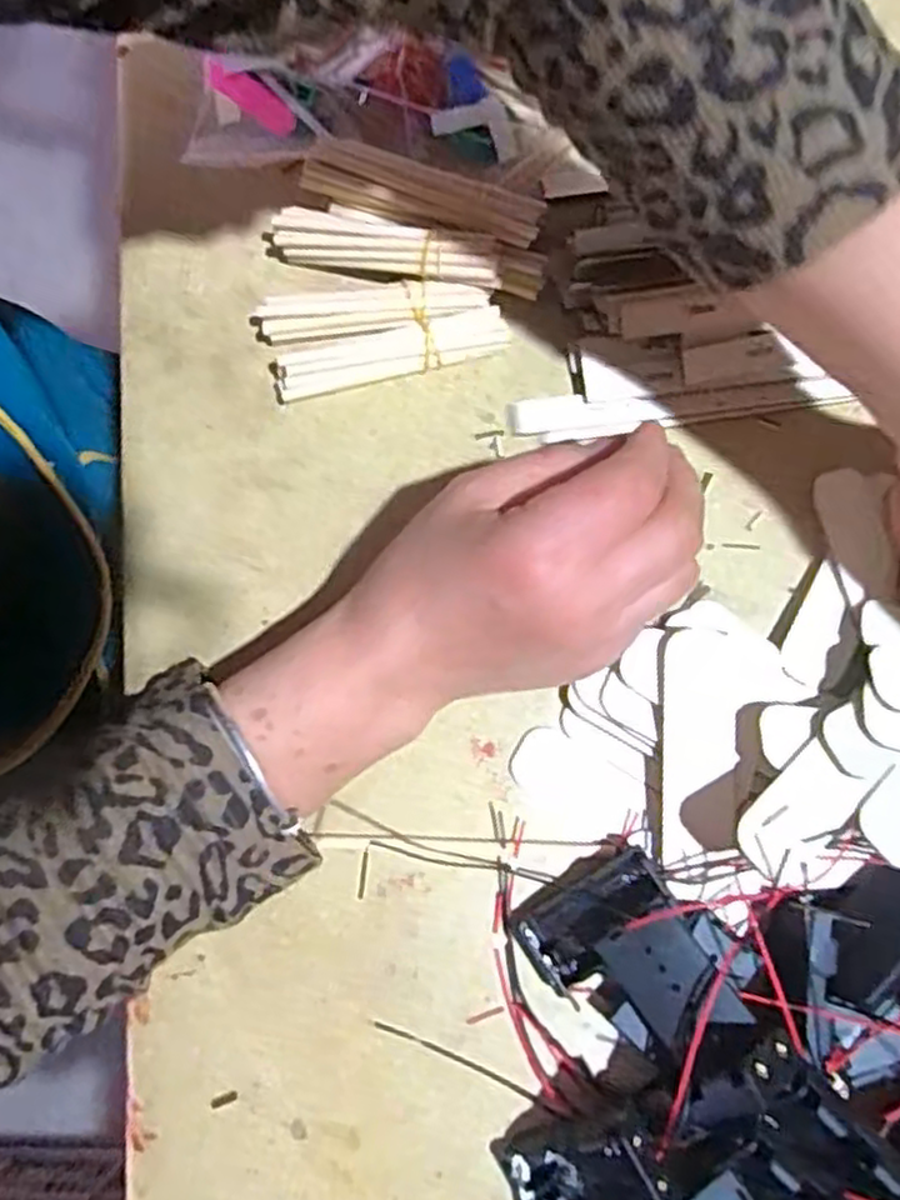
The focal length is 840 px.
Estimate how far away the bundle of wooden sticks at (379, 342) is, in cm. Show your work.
Opposite edges: (270, 367), (500, 315)
Physical size: about 10.7 cm
Apparent size = sqrt((500 - 270)^2 + (367 - 315)^2) = 236 px
Distance = focal length * physical size / apparent size = 840 * 10.7 / 236 = 38.1 cm
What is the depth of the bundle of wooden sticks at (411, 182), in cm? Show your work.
Opposite edges: (306, 156), (540, 224)
Physical size: about 10.8 cm
Apparent size = sqrt((540 - 306)^2 + (224 - 156)^2) = 244 px
Distance = focal length * physical size / apparent size = 840 * 10.8 / 244 = 37.2 cm
